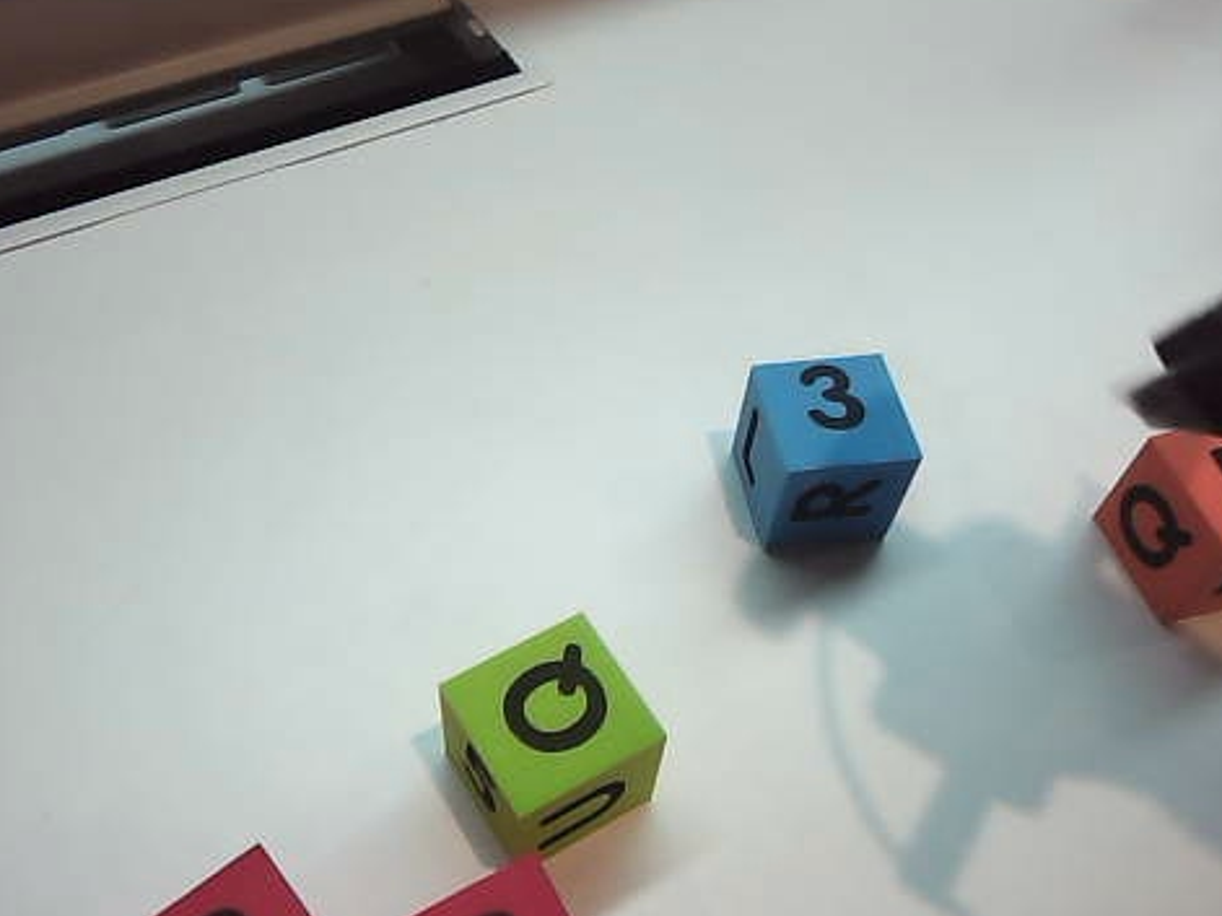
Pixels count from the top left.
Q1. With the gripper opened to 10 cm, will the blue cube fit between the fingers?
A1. yes

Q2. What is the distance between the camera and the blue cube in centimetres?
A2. 41.3 cm

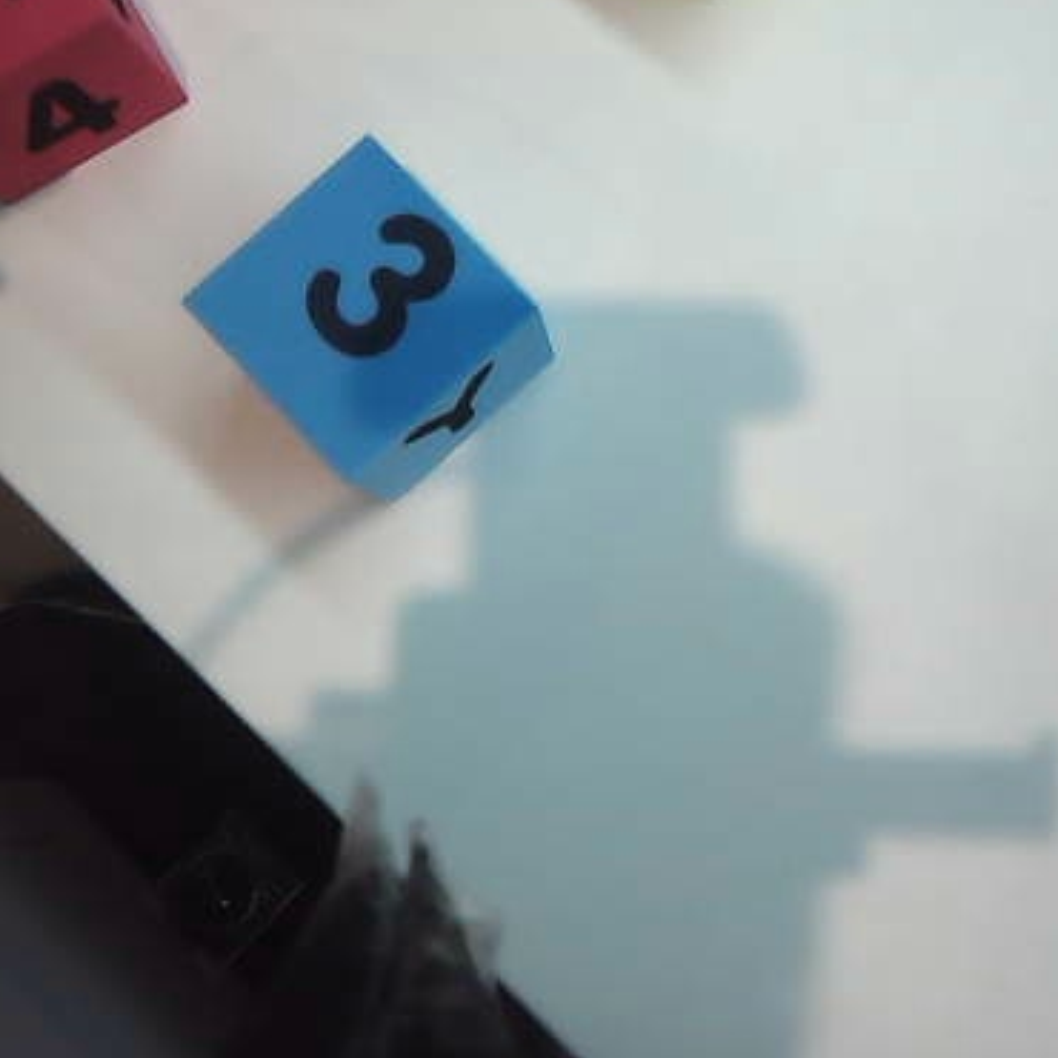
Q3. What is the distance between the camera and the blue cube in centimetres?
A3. 25.0 cm

